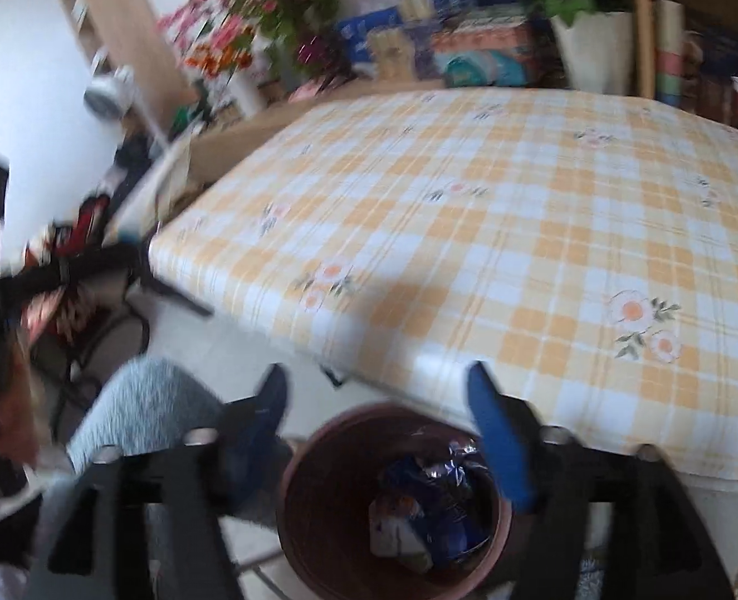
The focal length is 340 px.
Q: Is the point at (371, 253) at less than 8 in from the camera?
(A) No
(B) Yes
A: A
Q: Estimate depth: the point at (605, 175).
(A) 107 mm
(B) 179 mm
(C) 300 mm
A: C
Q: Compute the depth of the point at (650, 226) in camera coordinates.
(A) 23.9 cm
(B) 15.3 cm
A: A
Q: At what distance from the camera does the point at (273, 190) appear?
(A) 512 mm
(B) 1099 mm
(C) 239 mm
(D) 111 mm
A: A
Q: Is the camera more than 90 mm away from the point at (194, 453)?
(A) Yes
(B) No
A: B
